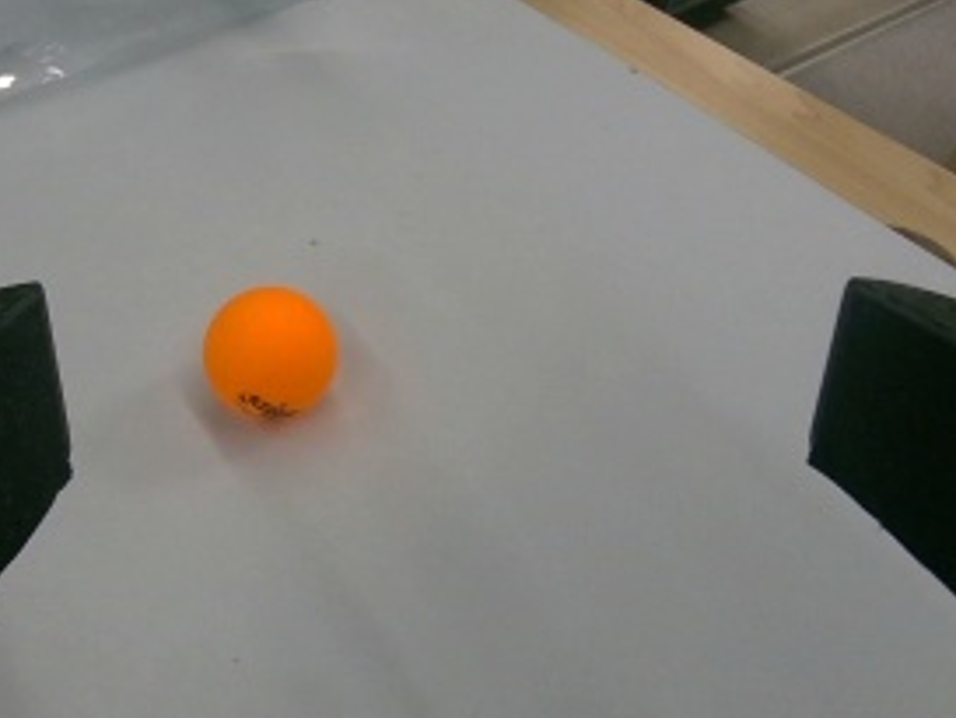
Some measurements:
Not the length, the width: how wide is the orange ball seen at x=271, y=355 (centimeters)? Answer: 3.8 cm
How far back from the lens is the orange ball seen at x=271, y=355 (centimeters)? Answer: 21.2 cm
